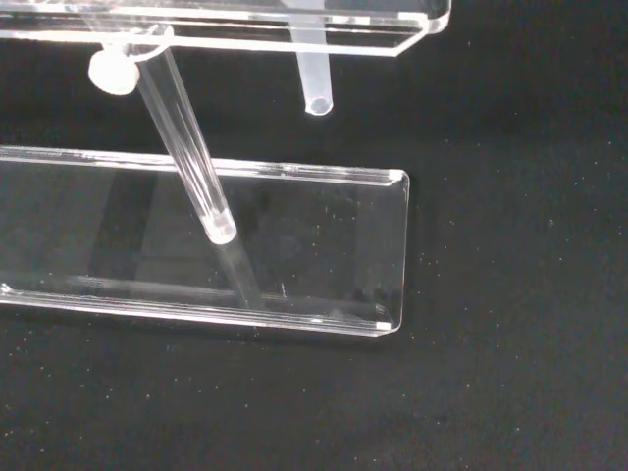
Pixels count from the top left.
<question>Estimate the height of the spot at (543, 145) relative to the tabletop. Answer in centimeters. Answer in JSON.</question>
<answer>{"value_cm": 0.0}</answer>
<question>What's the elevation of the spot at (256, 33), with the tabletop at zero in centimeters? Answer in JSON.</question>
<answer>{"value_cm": 18.0}</answer>
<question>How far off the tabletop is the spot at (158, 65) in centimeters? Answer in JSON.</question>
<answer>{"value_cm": 13.4}</answer>
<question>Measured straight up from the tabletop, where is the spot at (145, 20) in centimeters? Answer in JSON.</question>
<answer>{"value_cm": 18.1}</answer>
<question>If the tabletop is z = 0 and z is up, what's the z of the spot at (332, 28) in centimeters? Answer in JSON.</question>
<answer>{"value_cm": 18.2}</answer>
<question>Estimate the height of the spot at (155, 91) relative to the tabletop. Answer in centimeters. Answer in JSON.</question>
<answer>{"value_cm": 12.2}</answer>
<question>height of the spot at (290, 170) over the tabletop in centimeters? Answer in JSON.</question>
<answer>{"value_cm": 0.0}</answer>
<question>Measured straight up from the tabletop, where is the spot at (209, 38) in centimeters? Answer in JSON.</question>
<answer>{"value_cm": 17.8}</answer>
